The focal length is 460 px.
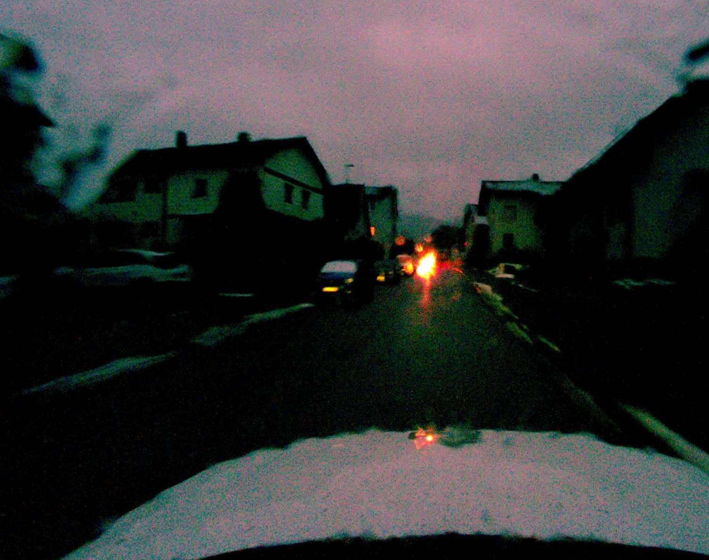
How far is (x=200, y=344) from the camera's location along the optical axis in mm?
9386

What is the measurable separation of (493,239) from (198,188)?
26749mm

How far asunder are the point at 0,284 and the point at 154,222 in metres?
22.2

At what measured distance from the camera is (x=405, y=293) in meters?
20.0

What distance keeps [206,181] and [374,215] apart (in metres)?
28.0

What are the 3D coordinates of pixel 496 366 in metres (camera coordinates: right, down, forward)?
(2.02, 1.23, 6.38)

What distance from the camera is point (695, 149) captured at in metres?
12.4

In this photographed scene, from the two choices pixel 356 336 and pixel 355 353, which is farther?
pixel 356 336

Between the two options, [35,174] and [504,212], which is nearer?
[35,174]

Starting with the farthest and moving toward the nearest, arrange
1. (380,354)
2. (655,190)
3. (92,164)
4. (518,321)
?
1. (92,164)
2. (655,190)
3. (518,321)
4. (380,354)

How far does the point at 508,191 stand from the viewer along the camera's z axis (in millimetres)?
43203

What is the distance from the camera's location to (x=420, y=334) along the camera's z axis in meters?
9.24

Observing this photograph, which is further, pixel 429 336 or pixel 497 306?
pixel 497 306

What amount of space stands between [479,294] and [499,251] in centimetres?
2013

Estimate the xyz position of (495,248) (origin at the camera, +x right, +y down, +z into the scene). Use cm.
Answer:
(1379, -304, 4340)

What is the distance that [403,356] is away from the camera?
23.8ft

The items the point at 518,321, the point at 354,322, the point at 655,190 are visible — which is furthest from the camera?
the point at 655,190

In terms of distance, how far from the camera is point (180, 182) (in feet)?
98.5

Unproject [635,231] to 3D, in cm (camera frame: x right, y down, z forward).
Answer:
(856, -144, 1275)

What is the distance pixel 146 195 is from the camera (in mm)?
31300

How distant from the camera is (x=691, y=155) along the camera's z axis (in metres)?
12.4

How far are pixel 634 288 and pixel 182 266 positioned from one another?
12477mm

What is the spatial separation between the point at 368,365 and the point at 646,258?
10.5 meters
